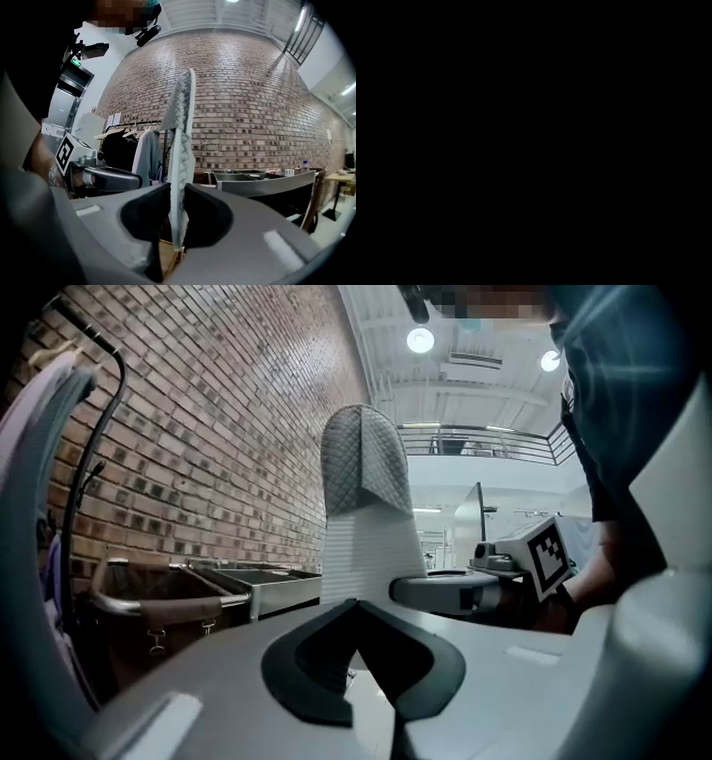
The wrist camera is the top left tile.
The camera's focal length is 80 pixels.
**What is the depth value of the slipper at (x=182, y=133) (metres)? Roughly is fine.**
0.10 m

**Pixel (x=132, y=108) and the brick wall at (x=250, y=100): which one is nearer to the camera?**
the brick wall at (x=250, y=100)

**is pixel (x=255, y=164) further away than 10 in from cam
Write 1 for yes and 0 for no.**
1

